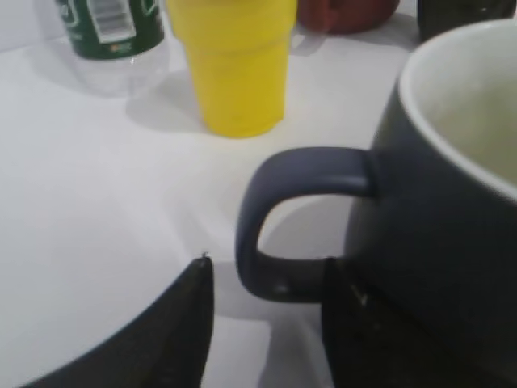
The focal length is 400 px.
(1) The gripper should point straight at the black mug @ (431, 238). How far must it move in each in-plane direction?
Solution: Right 0.031 m, then up 0.037 m
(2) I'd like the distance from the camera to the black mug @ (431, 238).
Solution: 0.078 m
